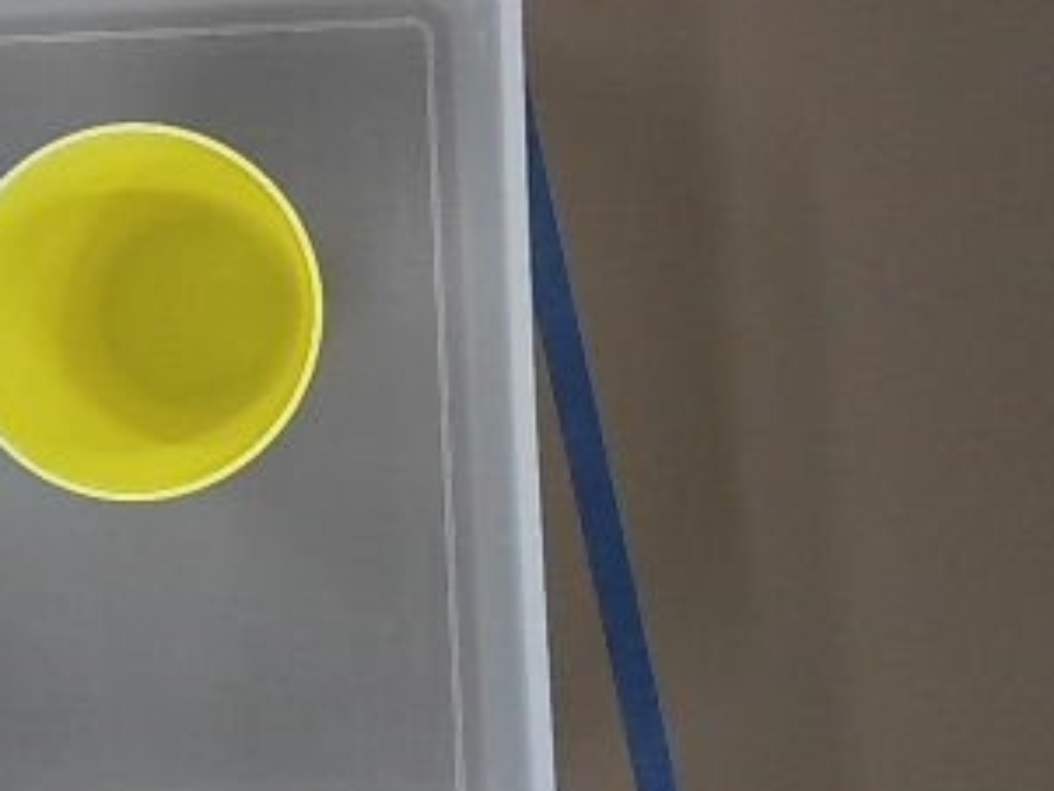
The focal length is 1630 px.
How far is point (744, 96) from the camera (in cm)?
41.0
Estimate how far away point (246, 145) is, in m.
0.41
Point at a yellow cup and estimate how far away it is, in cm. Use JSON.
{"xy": [134, 278], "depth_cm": 40.7}
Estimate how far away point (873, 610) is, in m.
0.40
